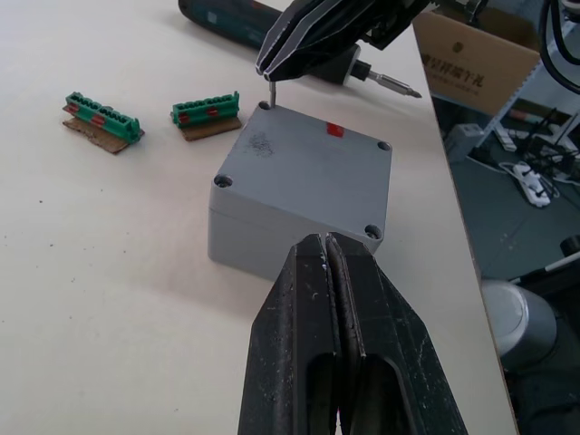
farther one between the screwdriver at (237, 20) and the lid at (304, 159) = screwdriver
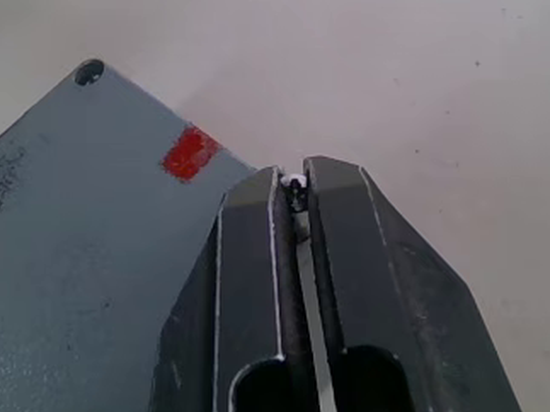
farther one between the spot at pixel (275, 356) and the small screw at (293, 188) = small screw at (293, 188)
